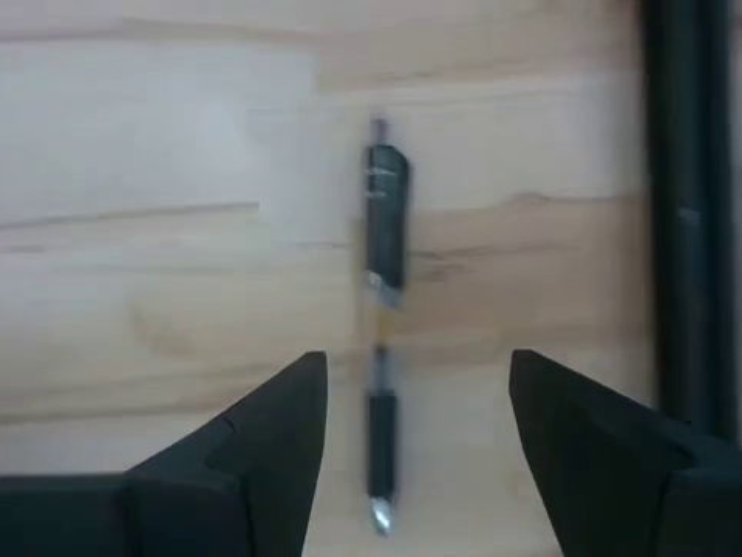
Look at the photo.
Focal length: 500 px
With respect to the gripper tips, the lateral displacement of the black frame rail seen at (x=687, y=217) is 9.6 cm right.
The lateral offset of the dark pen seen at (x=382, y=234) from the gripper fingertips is 0.7 cm left.
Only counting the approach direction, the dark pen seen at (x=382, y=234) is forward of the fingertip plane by 7.3 cm.
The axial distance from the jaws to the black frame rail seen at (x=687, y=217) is 6.9 cm.
